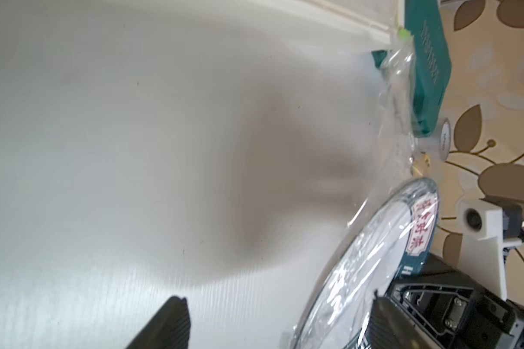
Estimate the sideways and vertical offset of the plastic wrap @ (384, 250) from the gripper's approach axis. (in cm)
7.9 right and 7.6 down
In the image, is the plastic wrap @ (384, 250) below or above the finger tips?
above
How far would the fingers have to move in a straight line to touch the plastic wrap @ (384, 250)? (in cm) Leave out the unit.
14.9
